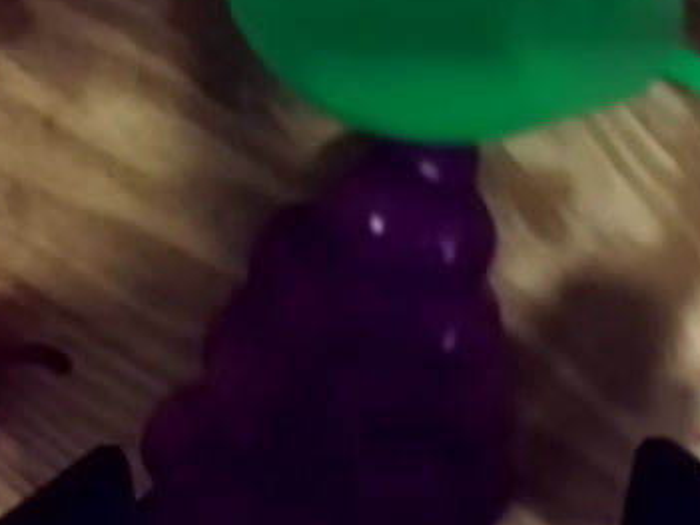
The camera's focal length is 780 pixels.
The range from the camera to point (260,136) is 14.3 cm.
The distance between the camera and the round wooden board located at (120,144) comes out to 14.5 cm.
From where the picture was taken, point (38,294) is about 15.4 cm away.
